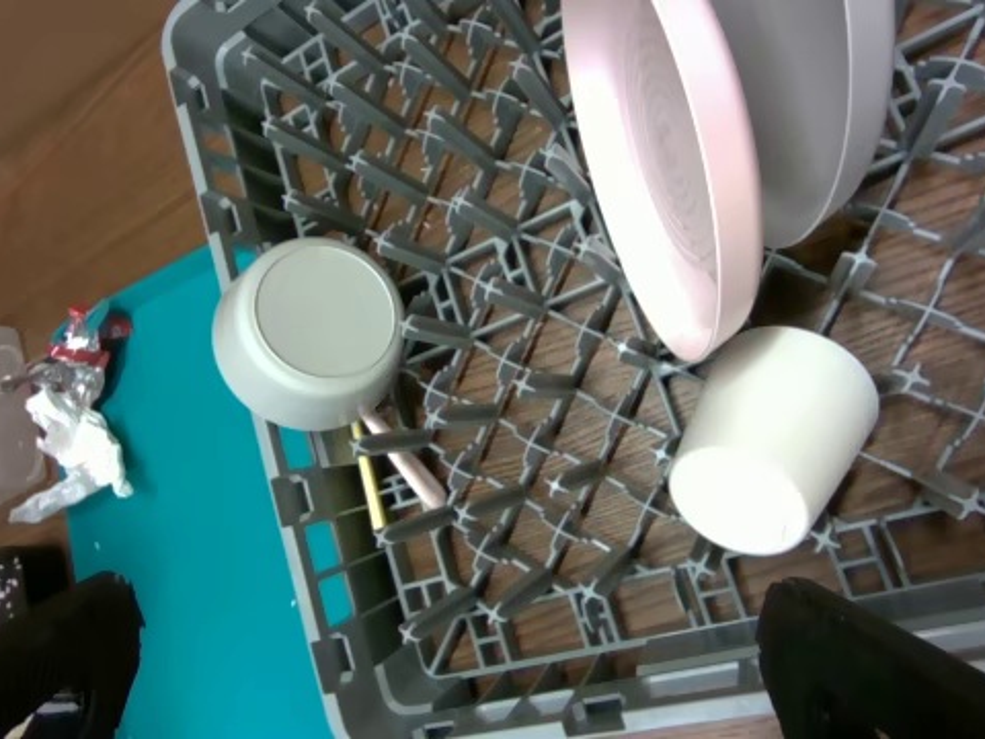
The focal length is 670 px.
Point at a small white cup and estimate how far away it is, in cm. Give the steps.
Location: (784, 419)
Edges: (708, 538), (825, 338)
Span in pixels = sqrt((825 - 708)^2 + (538 - 338)^2) = 232 px
Physical span ≈ 10.2 cm
Distance = focal length * physical span / span in pixels = 670 * 10.2 / 232 = 29.5 cm
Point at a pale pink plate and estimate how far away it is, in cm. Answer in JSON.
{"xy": [651, 70], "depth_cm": 30.2}
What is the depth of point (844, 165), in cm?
22.6
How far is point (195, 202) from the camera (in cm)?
57.3
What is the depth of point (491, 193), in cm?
44.0
